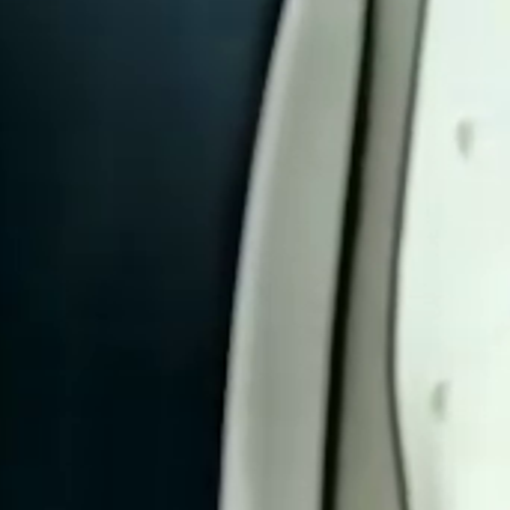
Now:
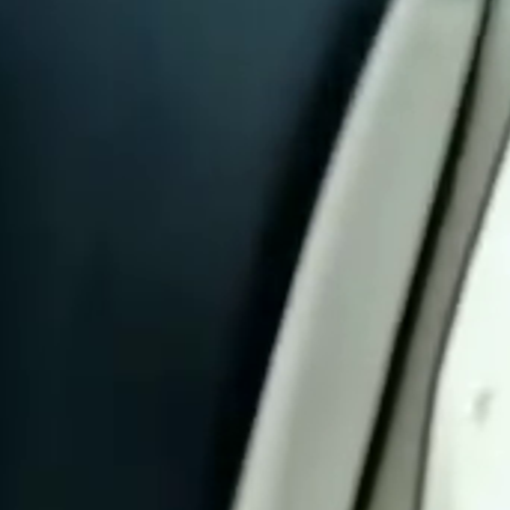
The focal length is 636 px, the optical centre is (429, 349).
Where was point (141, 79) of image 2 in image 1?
[167, 59]
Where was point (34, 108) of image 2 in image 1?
[60, 87]
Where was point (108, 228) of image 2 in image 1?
[135, 206]
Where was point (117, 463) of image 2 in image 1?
[142, 443]
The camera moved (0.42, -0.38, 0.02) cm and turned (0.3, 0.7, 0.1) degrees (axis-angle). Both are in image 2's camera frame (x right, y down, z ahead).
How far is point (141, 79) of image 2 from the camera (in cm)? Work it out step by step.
Match in image 1: (167, 59)
Lens distortion: too large to triangulate
Depth by eye ≈ 12.5 cm
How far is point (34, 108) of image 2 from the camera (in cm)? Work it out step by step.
Match in image 1: (60, 87)
Lens distortion: too large to triangulate
Depth by eye ≈ 10.7 cm
